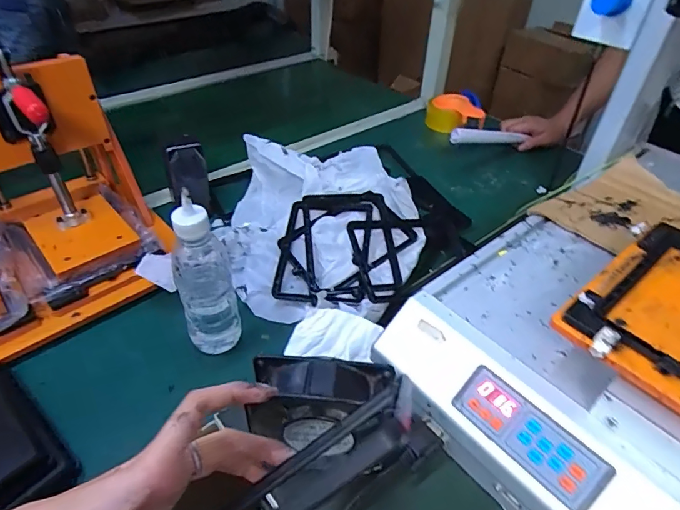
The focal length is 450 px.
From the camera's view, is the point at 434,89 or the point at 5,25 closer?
the point at 434,89

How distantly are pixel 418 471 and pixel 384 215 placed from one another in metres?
0.34

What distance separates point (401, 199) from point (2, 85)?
1.579ft

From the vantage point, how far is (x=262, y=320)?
575mm

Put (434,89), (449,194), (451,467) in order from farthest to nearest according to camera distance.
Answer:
(434,89) > (449,194) > (451,467)

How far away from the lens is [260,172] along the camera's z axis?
737mm

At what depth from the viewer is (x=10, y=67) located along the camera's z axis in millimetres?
481

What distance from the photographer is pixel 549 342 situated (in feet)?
1.27

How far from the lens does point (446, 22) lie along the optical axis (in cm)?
95.5

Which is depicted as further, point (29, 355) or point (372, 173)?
point (372, 173)

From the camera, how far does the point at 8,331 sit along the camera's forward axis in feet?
1.63

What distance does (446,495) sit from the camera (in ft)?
1.33

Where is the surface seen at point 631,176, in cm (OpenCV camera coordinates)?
(37.3, -10.0, 56.6)

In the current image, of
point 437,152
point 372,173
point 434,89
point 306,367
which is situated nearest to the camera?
point 306,367

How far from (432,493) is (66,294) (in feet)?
1.53

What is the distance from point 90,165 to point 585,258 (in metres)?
0.67

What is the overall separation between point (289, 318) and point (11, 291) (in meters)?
0.31

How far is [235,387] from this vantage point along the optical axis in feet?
0.83

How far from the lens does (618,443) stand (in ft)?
1.05

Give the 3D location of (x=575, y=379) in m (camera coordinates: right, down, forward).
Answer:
(0.193, 0.102, 0.364)

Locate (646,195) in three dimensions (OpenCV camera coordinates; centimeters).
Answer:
(38.2, -7.4, 55.1)

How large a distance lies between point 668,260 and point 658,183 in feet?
0.68

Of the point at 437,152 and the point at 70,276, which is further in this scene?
the point at 437,152
